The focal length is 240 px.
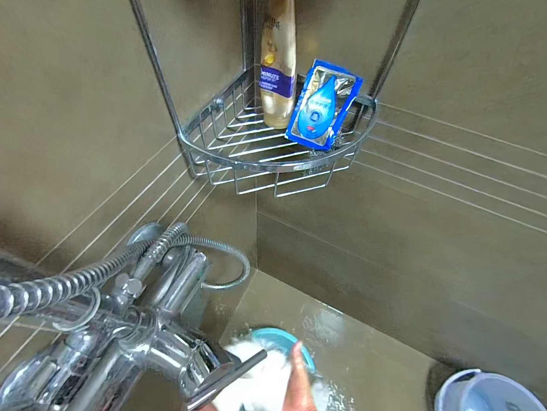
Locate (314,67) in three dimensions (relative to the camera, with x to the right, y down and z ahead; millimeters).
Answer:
(60, -201, 353)

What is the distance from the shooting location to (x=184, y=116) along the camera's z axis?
28.3 centimetres

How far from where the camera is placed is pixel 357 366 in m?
1.063

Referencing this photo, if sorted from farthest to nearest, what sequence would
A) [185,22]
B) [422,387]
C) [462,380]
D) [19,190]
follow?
[422,387] > [462,380] > [185,22] > [19,190]

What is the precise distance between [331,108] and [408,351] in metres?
1.128

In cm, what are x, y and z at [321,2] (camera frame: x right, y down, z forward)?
(6.0, -25.1, 30.0)

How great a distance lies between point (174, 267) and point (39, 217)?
134 mm

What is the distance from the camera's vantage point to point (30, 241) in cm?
18.8

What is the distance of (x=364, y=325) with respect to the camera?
1.106 meters

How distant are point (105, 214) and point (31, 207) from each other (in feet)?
0.211

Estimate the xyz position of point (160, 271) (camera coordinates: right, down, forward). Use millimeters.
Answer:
(-136, 79, 291)

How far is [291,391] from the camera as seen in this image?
45.6 cm

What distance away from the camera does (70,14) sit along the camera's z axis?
0.493 ft

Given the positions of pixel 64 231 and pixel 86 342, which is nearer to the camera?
pixel 86 342

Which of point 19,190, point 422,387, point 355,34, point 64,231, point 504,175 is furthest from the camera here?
point 422,387

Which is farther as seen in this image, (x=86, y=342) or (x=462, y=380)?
(x=462, y=380)

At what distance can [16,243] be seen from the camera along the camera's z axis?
179 millimetres

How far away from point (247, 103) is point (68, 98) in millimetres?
290

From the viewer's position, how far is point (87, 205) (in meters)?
0.222

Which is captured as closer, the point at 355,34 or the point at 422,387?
the point at 355,34

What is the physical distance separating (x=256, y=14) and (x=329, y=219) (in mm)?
457

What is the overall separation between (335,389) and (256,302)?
47.3 cm

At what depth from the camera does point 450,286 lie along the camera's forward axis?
64.4cm
